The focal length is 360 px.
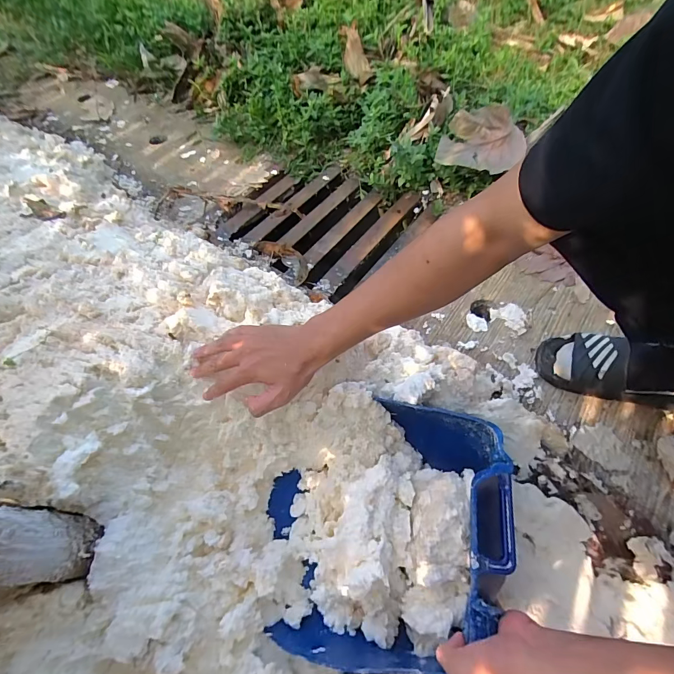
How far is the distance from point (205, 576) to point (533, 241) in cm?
53.7

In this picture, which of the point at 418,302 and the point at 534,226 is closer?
the point at 534,226

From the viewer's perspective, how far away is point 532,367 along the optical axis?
0.64 meters

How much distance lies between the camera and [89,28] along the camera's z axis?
120.4 centimetres

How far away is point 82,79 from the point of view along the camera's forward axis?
1154mm

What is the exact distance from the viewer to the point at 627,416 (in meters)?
0.59

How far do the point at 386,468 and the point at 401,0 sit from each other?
1319 millimetres

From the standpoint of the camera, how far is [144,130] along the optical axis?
1025 millimetres

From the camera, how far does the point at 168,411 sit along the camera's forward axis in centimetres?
51.0

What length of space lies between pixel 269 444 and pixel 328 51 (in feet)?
3.48

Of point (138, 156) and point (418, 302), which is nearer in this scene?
point (418, 302)

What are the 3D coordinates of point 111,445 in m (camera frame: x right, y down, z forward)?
(-0.294, 0.140, 0.490)

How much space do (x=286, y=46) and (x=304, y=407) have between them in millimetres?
1098

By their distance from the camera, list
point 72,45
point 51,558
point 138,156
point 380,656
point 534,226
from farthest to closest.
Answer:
point 72,45 > point 138,156 > point 380,656 > point 51,558 > point 534,226

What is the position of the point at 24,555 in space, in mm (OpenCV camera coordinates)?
(-281, 197, 346)

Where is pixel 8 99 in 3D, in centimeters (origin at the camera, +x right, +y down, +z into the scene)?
(-101.6, -73.7, 111.6)

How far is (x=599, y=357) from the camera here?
591mm

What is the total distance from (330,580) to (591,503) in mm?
376

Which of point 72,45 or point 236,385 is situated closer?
point 236,385

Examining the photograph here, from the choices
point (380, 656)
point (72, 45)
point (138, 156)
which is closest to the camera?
point (380, 656)

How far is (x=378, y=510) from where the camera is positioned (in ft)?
1.59

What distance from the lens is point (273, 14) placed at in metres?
1.09

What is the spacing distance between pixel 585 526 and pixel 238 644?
0.48 m
